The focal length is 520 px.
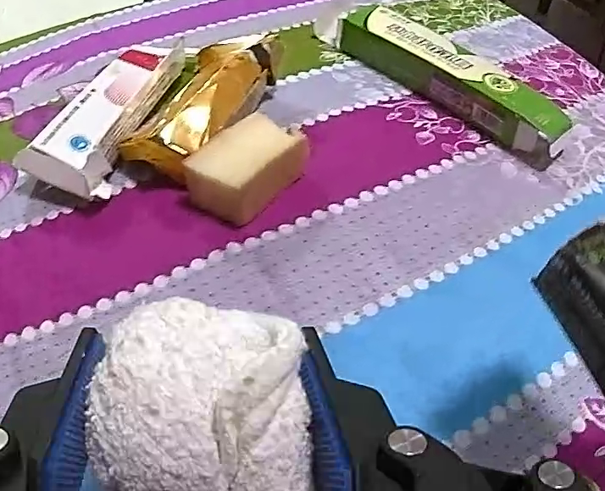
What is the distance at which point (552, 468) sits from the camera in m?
0.07

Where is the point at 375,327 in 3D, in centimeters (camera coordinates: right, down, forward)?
(3.0, 3.2, 20.5)

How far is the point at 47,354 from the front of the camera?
189mm

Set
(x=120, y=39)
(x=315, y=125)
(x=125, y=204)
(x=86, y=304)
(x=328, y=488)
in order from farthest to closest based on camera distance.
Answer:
(x=120, y=39) > (x=315, y=125) > (x=125, y=204) > (x=86, y=304) > (x=328, y=488)

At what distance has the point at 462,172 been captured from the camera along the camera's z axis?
0.866ft

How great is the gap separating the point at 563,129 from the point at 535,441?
171 mm

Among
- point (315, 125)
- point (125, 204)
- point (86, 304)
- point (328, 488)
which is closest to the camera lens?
point (328, 488)

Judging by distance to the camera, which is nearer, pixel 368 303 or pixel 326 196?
pixel 368 303

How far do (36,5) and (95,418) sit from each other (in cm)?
221.1

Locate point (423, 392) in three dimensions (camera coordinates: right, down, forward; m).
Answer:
(0.046, 0.055, 0.186)

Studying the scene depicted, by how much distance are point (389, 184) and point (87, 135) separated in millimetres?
156

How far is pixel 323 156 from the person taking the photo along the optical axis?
10.65 inches

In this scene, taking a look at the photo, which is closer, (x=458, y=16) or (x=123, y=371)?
(x=123, y=371)

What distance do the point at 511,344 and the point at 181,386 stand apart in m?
0.16

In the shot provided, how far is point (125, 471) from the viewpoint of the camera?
8.1 centimetres

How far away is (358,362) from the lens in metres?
0.19

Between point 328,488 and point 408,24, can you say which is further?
point 408,24

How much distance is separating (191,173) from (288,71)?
135 mm

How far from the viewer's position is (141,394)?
0.269ft

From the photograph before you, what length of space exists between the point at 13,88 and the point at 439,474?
0.37m

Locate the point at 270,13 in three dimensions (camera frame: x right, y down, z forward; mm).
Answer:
(-20, -183, 384)

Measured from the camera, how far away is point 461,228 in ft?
0.79

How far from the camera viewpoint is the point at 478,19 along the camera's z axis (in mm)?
391
